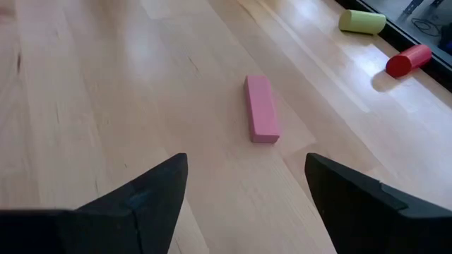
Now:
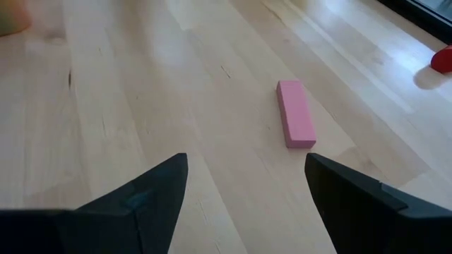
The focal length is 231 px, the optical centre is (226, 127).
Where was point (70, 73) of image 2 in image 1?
[19, 55]
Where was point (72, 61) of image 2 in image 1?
[22, 42]
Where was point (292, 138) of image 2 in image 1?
[257, 133]
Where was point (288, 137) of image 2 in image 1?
[253, 131]
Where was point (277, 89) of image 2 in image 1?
[245, 84]
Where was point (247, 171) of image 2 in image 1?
[211, 165]
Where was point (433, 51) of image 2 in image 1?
[387, 57]
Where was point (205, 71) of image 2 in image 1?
[172, 62]
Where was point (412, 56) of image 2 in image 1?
[370, 60]
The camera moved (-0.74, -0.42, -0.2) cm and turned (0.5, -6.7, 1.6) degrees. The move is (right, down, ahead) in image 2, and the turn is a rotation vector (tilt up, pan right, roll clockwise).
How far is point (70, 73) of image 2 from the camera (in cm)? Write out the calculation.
Match in image 1: (19, 55)
Lens distortion: small
Without the rotation = (19, 55) rotated by (-0.5, 6.7, -1.6) degrees = (62, 68)
Parallax in x = 62 − 70 = -8 px, too small to triangulate
Estimated depth ≈ 25.5 cm
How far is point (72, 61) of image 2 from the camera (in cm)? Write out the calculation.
Match in image 1: (22, 42)
Lens distortion: small
Without the rotation = (22, 42) rotated by (-0.5, 6.7, -1.6) degrees = (64, 56)
Parallax in x = 64 − 72 = -8 px, too small to triangulate
Estimated depth ≈ 26.5 cm
